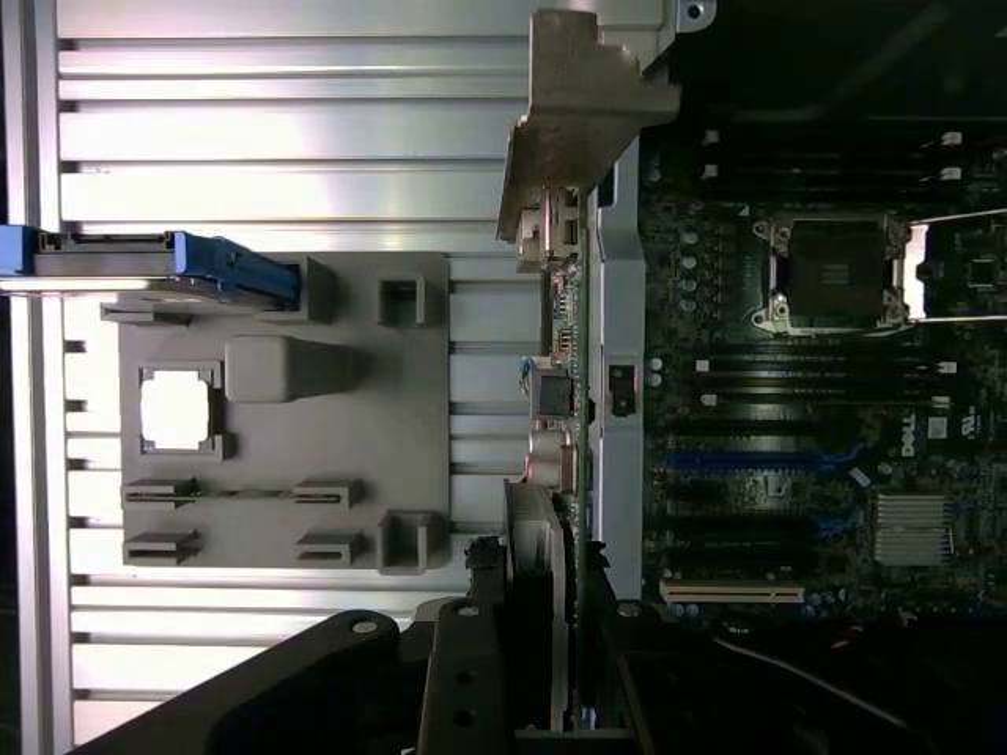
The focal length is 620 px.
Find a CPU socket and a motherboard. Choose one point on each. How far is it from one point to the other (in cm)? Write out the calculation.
CPU socket: at (837, 266), depth ≈ 38.1 cm
Motherboard: at (826, 365), depth ≈ 38.4 cm
Offset across the image ≈ 6.2 cm
Depth offset = 38.4 − 38.1 = 0.3 cm
Total distance = √(offset across the image² + depth offset²) = √(6.2² + 0.3²) = 6.2 cm
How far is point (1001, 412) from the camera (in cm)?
38.5
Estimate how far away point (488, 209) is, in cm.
40.5
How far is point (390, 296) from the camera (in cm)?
37.7
